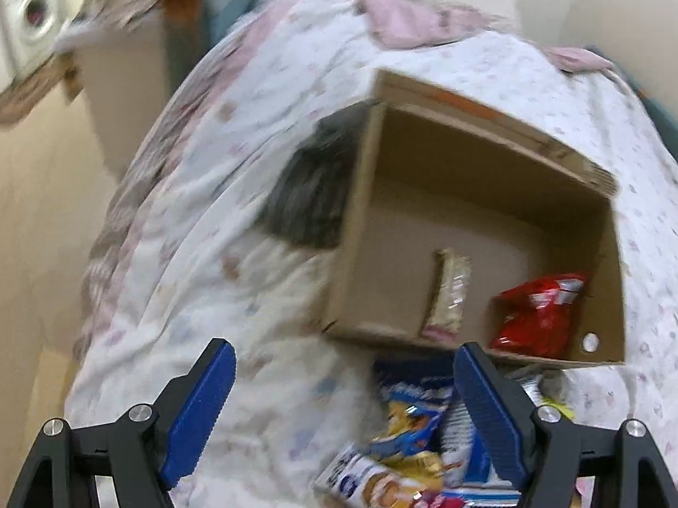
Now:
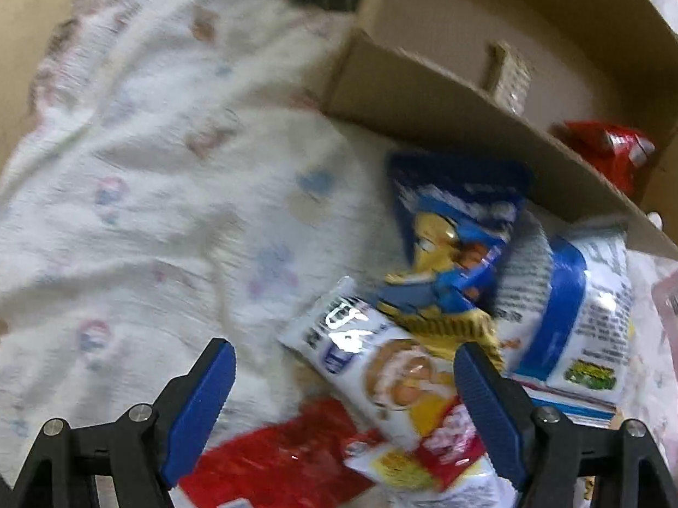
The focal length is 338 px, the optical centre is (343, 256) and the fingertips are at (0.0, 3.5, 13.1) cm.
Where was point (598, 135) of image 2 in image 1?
[525, 298]
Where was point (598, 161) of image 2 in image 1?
[530, 316]
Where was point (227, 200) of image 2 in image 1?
[269, 402]
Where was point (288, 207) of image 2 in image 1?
[309, 404]
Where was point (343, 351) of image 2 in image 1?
[350, 483]
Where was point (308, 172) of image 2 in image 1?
[319, 380]
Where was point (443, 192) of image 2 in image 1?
[406, 385]
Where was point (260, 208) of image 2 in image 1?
[291, 406]
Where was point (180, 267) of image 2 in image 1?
[243, 442]
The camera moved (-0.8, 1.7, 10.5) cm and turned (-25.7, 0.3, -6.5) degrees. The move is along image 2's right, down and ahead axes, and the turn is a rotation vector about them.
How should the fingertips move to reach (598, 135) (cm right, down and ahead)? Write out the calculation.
Same point in image 1: (525, 298)
Lens distortion: too large to triangulate
Depth ≈ 18.4 cm
Right of the camera ≈ 18.9 cm
Down from the camera ≈ -9.0 cm
From the fingertips = (right, down, depth) − fingertips = (18.9, -9.0, 18.4) − (0.0, 3.5, 13.1) = (18.9, -12.5, 5.3) cm
Between the fingers? no
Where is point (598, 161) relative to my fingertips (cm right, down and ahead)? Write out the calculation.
Same point in image 1: (530, 316)
Lens distortion: too large to triangulate
Depth ≈ 19.0 cm
Right of the camera ≈ 19.0 cm
Down from the camera ≈ -7.1 cm
From the fingertips = (right, down, depth) − fingertips = (19.0, -7.1, 19.0) − (0.0, 3.5, 13.1) = (19.0, -10.6, 5.9) cm
Between the fingers? no
